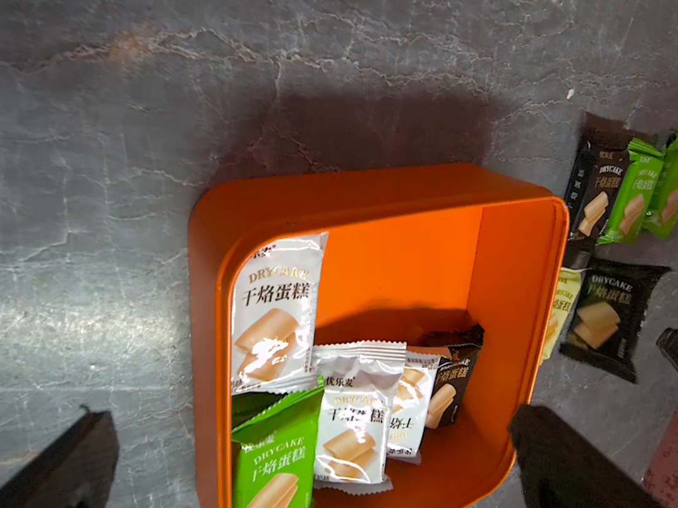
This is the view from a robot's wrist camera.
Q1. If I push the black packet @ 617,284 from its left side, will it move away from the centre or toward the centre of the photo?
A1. away from the centre

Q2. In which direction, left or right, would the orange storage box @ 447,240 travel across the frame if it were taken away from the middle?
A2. right

